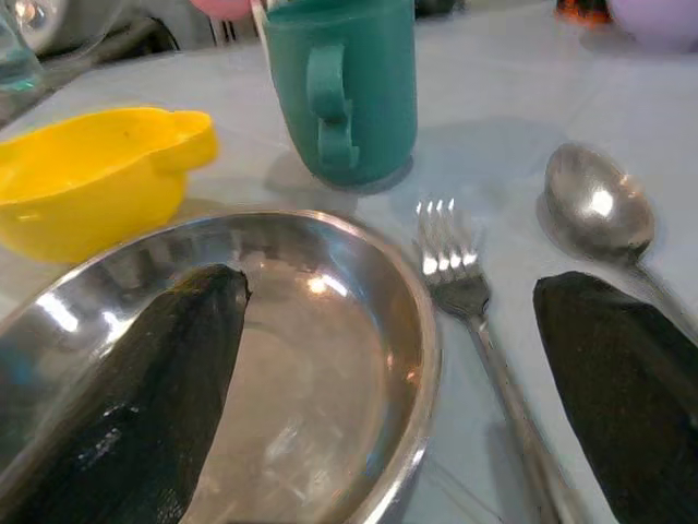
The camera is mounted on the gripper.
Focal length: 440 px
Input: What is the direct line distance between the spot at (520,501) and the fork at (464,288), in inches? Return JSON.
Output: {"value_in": 3.1}
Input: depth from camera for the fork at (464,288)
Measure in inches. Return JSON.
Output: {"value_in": 7.0}
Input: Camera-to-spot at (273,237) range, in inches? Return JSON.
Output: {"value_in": 7.6}
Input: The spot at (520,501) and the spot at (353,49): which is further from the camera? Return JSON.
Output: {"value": "spot at (353,49)"}
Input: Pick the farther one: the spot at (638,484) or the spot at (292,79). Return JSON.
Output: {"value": "spot at (292,79)"}
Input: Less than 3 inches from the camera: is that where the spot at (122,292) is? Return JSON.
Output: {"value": false}
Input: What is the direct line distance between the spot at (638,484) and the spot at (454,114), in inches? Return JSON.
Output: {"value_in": 11.6}
